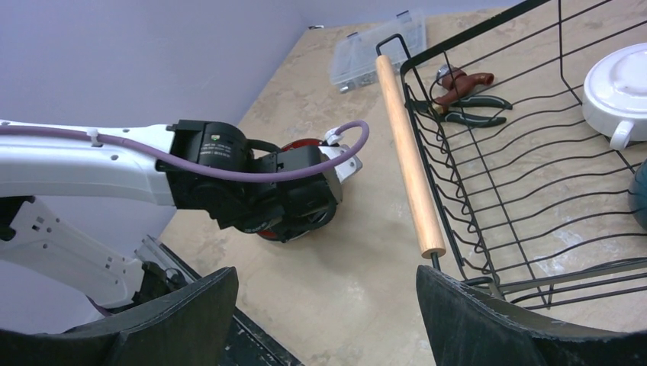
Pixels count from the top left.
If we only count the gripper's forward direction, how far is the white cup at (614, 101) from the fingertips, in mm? About 233 millimetres along the axis.
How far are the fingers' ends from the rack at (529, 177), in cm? approx 38.4 centimetres
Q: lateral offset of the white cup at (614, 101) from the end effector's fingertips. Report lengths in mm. From here, 310 millimetres to the right.
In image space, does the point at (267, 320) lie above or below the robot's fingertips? The point at (267, 320) appears below the robot's fingertips in the 2D image.
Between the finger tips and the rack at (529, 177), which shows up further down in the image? The finger tips are further down in the image.
